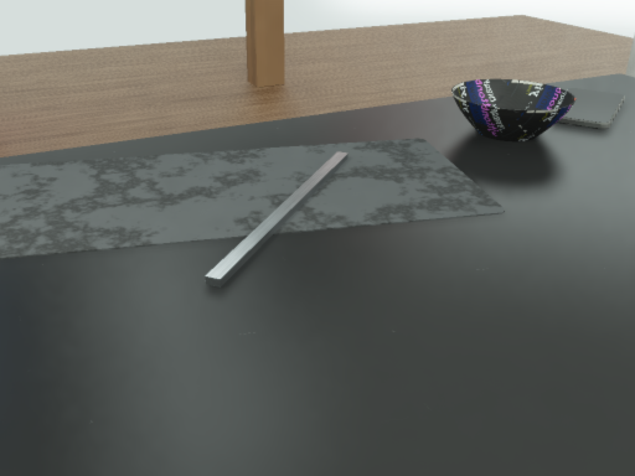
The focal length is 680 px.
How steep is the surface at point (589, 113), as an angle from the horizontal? 0°
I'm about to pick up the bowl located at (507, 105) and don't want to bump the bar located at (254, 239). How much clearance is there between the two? 15.3 cm
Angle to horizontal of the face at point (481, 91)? 58°
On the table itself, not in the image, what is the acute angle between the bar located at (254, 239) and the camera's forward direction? 20°
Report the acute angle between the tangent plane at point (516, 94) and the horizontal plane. 56°
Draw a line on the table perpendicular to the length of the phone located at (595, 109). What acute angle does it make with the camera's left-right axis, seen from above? 29°
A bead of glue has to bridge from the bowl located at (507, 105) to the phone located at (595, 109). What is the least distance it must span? 2.7 cm
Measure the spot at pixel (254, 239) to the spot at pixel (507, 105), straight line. 45.2 cm
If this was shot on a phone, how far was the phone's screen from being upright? 27°
